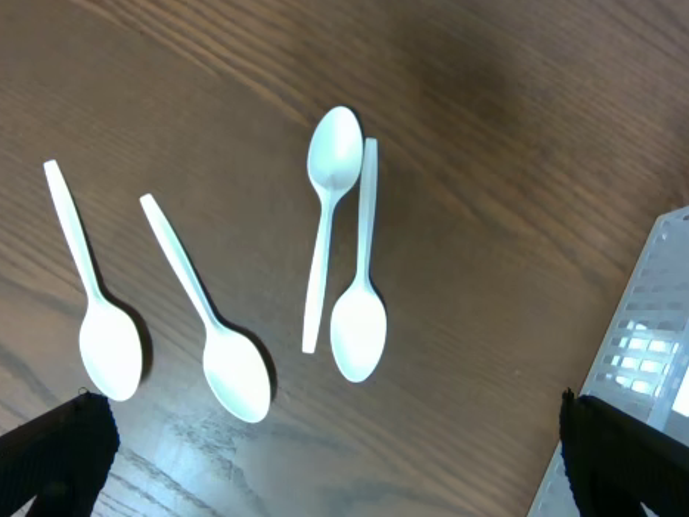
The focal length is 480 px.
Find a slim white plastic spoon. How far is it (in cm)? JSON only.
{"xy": [334, 163], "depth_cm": 33.0}
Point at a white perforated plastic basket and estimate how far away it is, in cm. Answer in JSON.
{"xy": [661, 362], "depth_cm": 27.3}
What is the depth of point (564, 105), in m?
0.360
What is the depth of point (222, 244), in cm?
32.9
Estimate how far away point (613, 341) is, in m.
0.332
